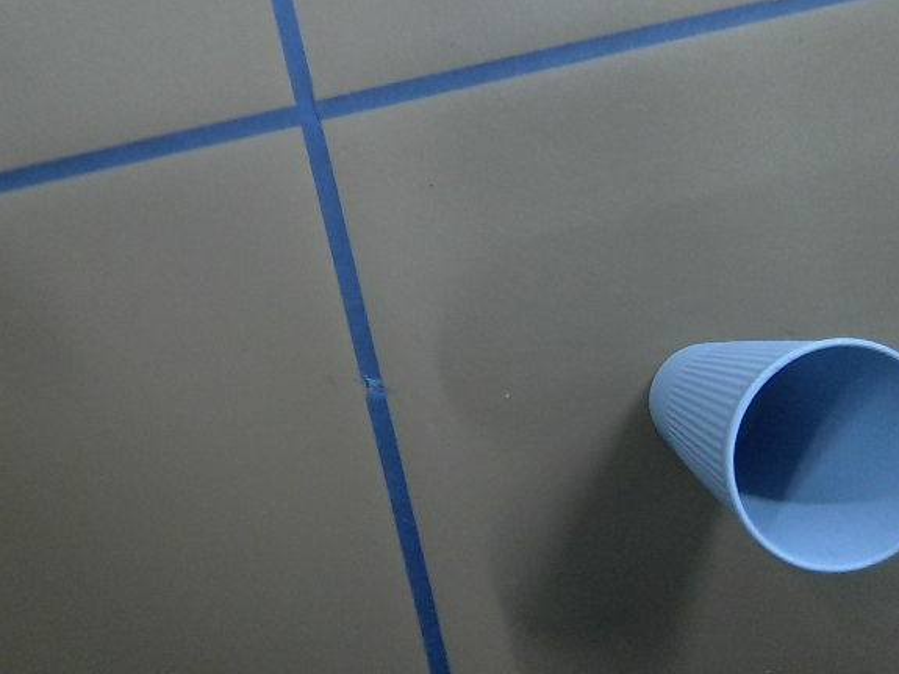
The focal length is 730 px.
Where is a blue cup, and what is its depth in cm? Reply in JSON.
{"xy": [796, 479], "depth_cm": 31.4}
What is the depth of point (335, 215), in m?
0.346
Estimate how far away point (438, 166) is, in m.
0.347
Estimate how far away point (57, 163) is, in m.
0.338
